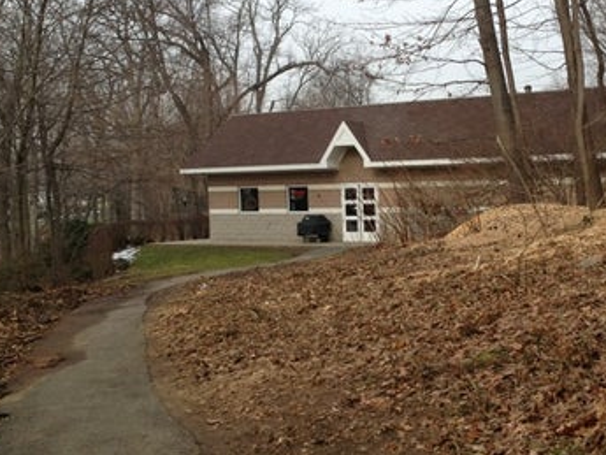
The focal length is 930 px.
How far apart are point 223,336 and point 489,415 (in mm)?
5139

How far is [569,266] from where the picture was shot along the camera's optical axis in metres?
9.72

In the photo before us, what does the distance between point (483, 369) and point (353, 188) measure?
25.5 metres

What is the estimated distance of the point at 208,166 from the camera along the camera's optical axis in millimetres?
34583

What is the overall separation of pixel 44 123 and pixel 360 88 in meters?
37.1

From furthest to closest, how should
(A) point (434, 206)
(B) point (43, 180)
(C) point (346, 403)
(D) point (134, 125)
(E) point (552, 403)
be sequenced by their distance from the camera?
1. (B) point (43, 180)
2. (D) point (134, 125)
3. (A) point (434, 206)
4. (C) point (346, 403)
5. (E) point (552, 403)

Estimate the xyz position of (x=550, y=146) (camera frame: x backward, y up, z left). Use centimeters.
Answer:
(-1967, 173, -530)

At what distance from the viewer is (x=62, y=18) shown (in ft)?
76.6

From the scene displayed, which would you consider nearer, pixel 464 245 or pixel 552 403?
pixel 552 403

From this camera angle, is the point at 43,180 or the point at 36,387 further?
the point at 43,180

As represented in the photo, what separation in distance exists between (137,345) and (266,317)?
1.58 metres

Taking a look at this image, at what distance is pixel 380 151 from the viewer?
30.5 meters

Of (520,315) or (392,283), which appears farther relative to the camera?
(392,283)

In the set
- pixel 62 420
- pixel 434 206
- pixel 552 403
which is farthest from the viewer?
pixel 434 206

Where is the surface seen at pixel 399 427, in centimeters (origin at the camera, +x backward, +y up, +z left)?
(-602, -130, -63)

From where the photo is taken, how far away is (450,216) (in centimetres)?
1812

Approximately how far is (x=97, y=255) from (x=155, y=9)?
9934mm

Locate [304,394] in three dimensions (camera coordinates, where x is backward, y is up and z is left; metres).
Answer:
(-7.38, -1.32, -0.02)

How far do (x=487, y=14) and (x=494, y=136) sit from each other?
3344mm

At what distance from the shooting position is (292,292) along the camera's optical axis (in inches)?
501

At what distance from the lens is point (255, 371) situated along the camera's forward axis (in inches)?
337

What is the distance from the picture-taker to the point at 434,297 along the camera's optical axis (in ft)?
32.0

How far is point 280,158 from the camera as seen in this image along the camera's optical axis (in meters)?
33.2
